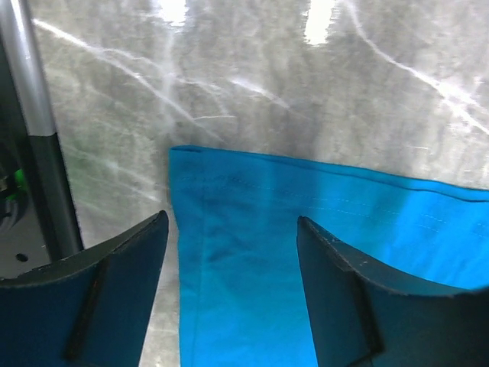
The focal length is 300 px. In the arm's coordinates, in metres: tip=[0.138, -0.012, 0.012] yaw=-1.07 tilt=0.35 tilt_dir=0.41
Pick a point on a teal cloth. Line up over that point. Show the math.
Teal cloth: pixel (240, 202)
Where the gripper would land: (231, 210)
Error right in the image ≈ 0.005 m
Error up in the image ≈ 0.005 m
Image right, in the arm's axes = (cos(yaw), sin(yaw)) = (cos(-1.07), sin(-1.07)) = (0.480, -0.877)
Image up, in the arm's axes = (-sin(yaw), cos(yaw)) = (0.877, 0.480)
Move = error right × image right + error up × image up = 0.005 × (0.480, -0.877) + 0.005 × (0.877, 0.480) = (0.007, -0.002) m
New position = tip + move = (0.138, -0.012) + (0.007, -0.002) = (0.145, -0.014) m
Distance to move = √(0.007² + (-0.002)²) = 0.007 m
Lined up to begin with (within 0.02 m)? 0.007 < 0.02, so yes
